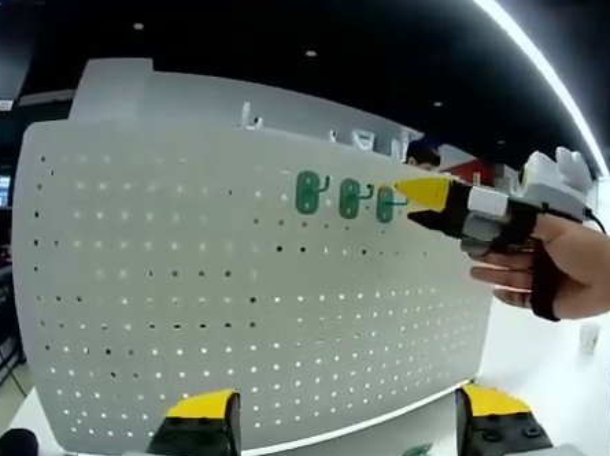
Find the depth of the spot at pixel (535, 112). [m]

2.548

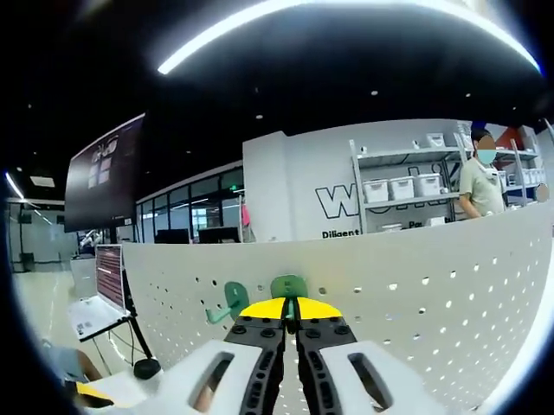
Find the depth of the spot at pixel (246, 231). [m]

2.653

